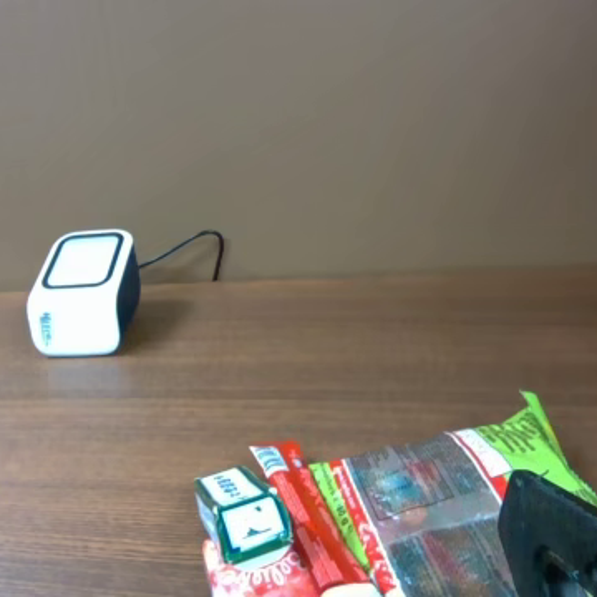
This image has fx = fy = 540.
gripper tip distance to the barcode at [267, 455] - 0.249 m
